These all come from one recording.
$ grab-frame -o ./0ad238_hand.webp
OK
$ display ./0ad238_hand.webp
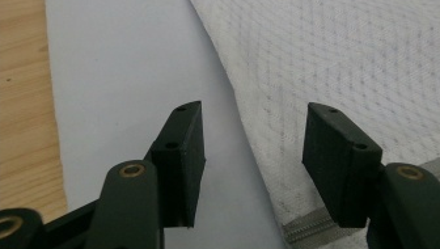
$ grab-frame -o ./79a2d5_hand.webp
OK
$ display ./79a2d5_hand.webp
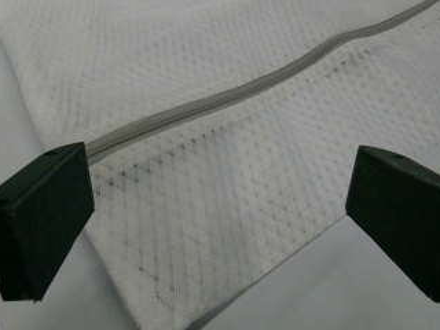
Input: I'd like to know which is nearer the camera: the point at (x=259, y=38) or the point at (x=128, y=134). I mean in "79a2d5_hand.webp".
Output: The point at (x=128, y=134).
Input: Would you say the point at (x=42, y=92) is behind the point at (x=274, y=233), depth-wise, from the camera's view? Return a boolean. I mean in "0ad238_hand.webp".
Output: true
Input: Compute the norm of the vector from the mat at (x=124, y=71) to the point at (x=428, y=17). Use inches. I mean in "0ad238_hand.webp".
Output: Around 6.6 inches.
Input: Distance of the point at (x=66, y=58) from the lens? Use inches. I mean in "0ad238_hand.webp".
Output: About 6.3 inches.
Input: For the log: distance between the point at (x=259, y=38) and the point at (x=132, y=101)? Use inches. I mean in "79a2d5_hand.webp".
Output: Around 4.1 inches.
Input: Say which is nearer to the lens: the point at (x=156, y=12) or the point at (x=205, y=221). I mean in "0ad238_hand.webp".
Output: The point at (x=205, y=221), it seems.
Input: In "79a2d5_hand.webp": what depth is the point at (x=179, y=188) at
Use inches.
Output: Roughly 5.7 inches.
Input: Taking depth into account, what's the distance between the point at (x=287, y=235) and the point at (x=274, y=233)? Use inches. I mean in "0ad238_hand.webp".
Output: They're about 0.2 inches apart.
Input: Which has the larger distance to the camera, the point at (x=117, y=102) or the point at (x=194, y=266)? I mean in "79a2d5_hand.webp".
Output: The point at (x=117, y=102) is further away.
